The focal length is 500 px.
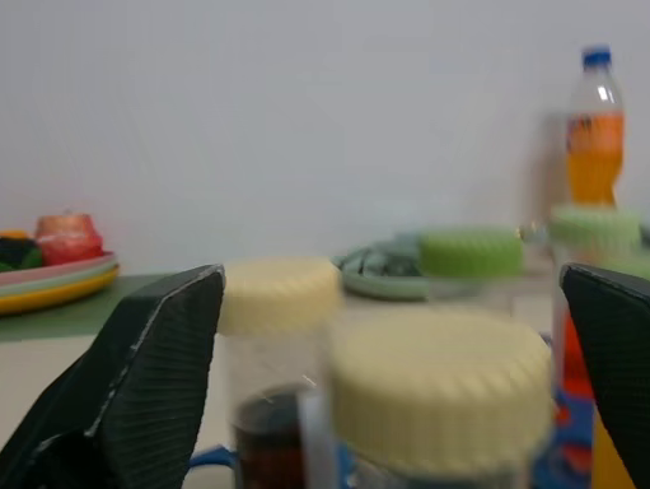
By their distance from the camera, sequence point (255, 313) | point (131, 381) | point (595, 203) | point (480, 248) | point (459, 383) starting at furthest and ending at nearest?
point (595, 203)
point (480, 248)
point (255, 313)
point (459, 383)
point (131, 381)

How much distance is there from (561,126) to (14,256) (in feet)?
2.183

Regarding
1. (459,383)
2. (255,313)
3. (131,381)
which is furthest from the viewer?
(255,313)

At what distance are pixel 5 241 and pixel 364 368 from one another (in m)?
0.569

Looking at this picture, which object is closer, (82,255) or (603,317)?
(603,317)

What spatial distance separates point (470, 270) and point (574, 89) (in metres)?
0.545

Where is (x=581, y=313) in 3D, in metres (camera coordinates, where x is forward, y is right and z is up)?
(0.091, 0.048, -0.013)

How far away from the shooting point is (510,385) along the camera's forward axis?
0.086m

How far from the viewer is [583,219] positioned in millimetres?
189

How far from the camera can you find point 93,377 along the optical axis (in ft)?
0.206

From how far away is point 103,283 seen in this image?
0.571 metres

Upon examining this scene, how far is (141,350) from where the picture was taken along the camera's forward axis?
0.067 metres

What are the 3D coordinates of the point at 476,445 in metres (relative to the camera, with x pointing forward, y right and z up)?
(0.084, 0.026, -0.034)

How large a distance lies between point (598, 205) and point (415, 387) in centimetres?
58.4

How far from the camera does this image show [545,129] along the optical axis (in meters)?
0.642

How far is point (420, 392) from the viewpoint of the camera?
85 millimetres

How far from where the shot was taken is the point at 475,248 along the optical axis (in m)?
0.154

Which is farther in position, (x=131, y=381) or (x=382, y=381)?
(x=382, y=381)

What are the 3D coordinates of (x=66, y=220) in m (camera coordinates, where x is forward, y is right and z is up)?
(0.606, -0.306, 0.028)

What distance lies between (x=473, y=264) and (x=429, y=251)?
1.5 cm

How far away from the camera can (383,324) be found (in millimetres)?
122

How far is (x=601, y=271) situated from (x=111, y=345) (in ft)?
0.265

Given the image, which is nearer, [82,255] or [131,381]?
[131,381]
